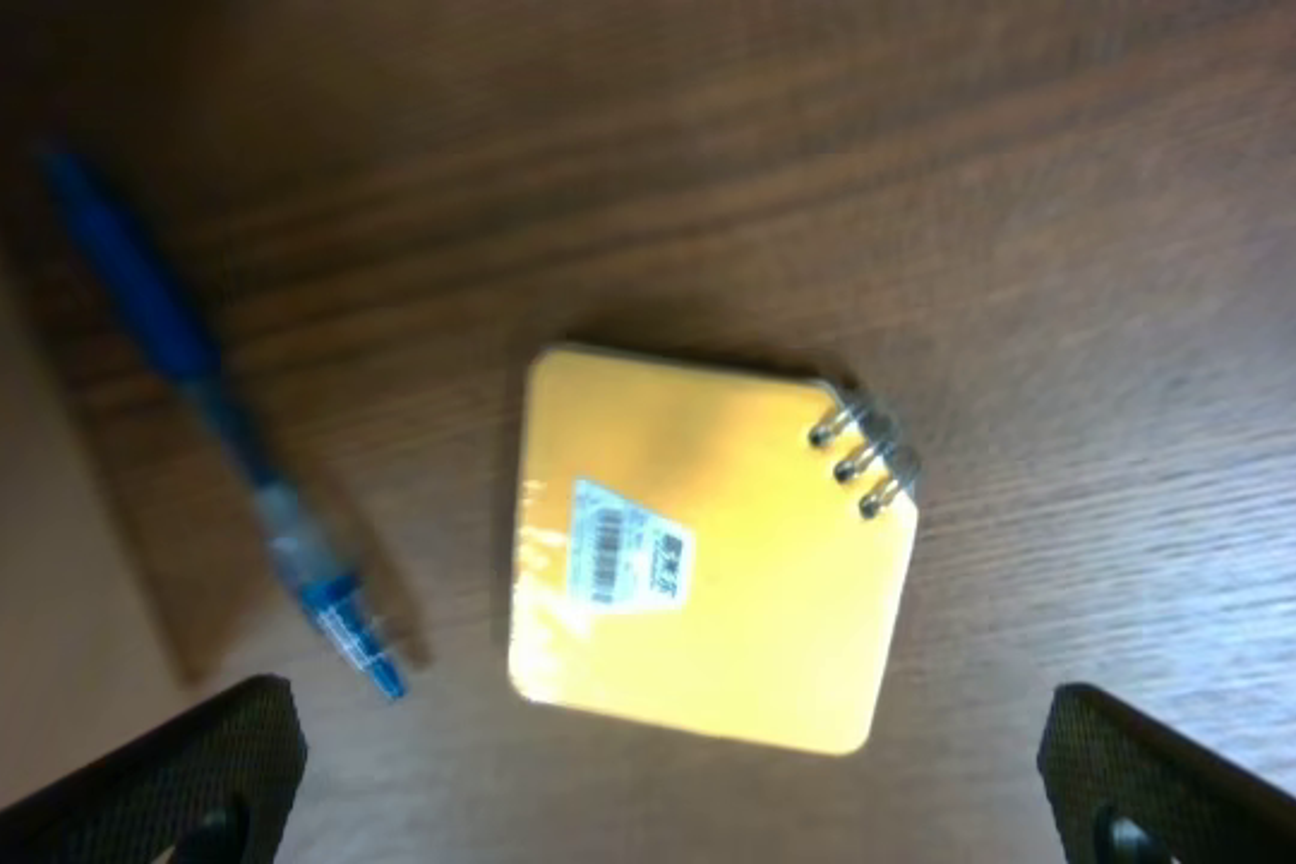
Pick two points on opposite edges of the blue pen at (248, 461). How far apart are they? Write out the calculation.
True size: about 14.4 cm
Opposite edges: (52, 149), (395, 696)
Apparent size = sqrt((395 - 52)^2 + (696 - 149)^2) = 646 px
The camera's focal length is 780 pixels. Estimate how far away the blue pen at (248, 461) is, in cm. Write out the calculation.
Depth = focal length * true size / apparent size = 780 * 14.4 / 646 = 17.4 cm
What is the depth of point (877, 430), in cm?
16.4
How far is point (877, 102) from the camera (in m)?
0.151
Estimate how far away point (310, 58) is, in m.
0.161
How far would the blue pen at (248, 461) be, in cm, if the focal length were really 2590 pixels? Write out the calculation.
Depth = focal length * true size / apparent size = 2590 * 14.4 / 646 = 57.7 cm
